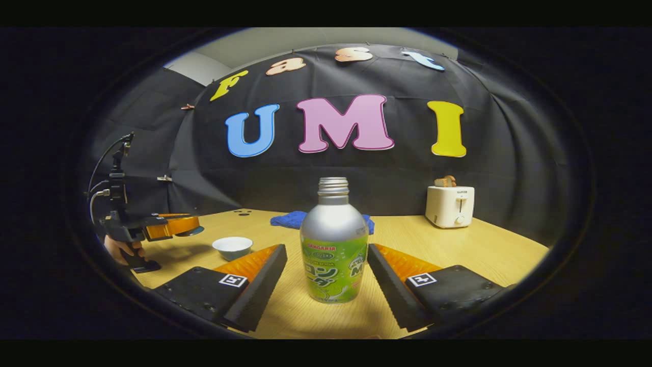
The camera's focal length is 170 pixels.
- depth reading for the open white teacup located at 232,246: 275mm.
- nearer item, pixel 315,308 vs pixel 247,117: Pixel 315,308.
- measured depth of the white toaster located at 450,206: 367mm.
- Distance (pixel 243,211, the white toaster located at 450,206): 892mm.
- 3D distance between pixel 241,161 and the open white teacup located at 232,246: 546mm.
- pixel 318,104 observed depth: 581mm.
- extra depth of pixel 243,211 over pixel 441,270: 692mm.
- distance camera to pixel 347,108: 560mm.
